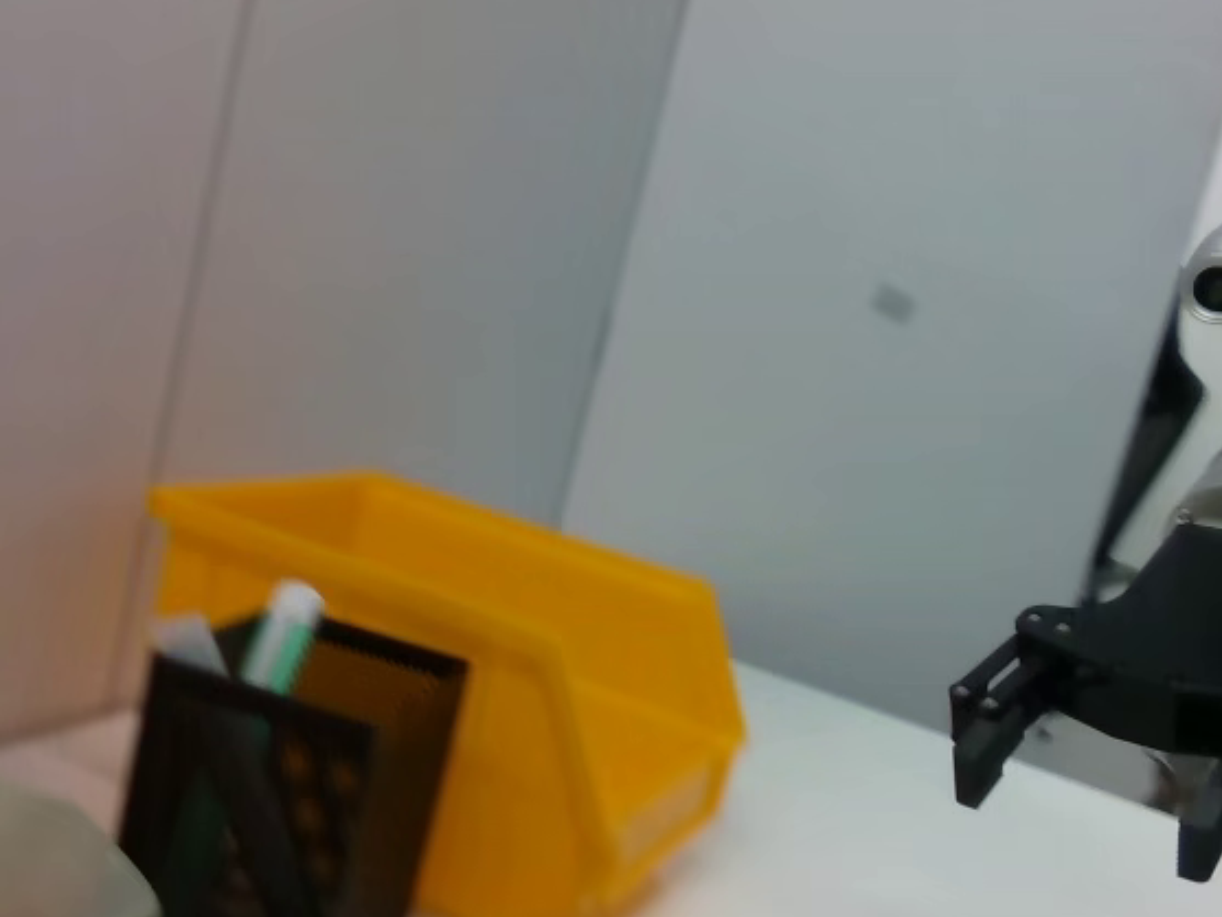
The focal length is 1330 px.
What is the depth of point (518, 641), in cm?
45.2
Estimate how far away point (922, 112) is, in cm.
100.7
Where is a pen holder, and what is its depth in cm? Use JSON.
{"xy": [279, 810], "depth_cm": 37.7}
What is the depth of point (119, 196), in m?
0.517
